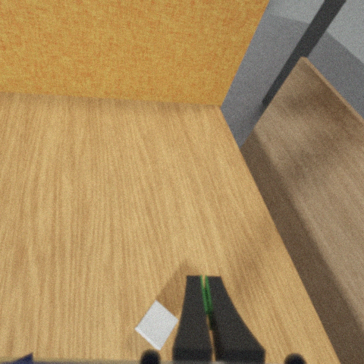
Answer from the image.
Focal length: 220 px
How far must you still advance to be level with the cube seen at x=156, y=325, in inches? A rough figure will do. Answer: approximately 7 in
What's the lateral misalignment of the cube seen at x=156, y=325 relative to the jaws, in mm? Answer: 48 mm to the left
